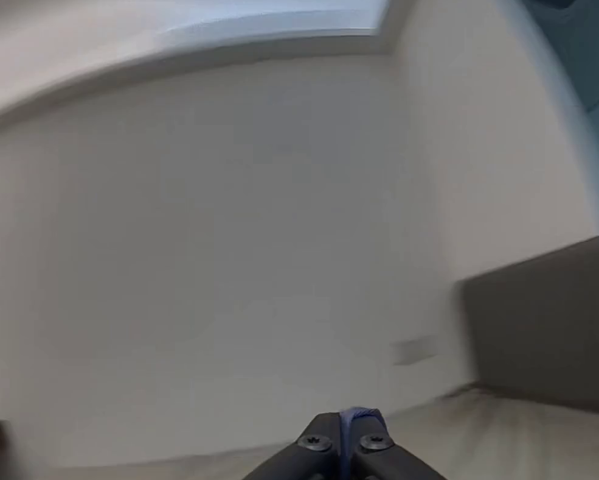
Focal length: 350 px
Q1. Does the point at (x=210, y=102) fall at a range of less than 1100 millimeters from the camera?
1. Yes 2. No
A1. 2

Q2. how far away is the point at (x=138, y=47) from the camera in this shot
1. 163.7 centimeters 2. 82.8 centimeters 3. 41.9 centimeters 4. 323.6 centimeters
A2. 1

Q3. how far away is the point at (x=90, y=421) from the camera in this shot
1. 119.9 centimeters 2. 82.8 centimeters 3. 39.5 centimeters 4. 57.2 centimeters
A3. 1

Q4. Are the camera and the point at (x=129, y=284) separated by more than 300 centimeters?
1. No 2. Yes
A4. 1

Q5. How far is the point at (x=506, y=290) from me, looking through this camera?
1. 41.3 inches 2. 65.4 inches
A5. 1

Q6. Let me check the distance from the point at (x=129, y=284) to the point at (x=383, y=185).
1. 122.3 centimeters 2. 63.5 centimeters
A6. 1

